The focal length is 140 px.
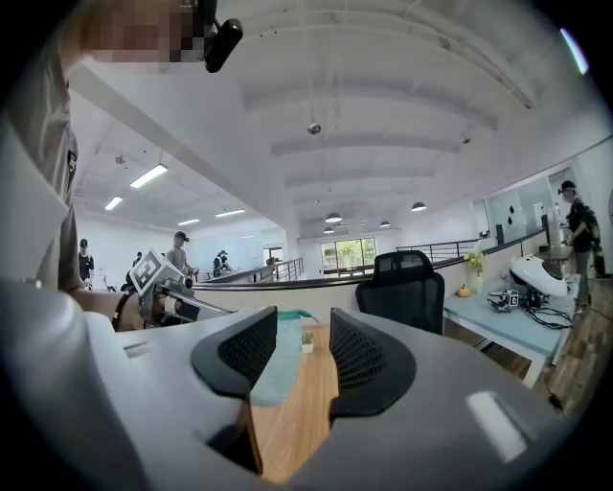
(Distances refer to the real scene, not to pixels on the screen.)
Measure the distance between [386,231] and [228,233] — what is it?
23.164 feet

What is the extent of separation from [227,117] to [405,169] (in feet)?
16.836

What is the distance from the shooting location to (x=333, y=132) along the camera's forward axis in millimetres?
2773

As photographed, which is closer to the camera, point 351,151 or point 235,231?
point 351,151

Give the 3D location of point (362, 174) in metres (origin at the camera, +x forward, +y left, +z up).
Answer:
(4.367, -1.861, 2.175)

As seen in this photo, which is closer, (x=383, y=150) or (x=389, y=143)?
(x=389, y=143)

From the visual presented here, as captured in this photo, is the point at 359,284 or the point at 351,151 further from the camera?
the point at 351,151

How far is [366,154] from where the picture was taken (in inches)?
136.81

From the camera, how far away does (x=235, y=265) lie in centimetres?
547.9

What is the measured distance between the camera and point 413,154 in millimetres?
3292

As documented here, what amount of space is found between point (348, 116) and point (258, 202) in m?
2.489

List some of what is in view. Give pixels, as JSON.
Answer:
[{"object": "pouch", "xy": [277, 369]}]

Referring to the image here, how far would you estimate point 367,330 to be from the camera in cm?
6.7

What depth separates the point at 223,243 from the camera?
5560mm

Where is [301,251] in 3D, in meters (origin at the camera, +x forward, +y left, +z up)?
(6.680, 0.229, -0.546)

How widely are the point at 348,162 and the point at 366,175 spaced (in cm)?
105.8

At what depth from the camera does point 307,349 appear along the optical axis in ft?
1.827

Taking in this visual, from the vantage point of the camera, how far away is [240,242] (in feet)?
18.363
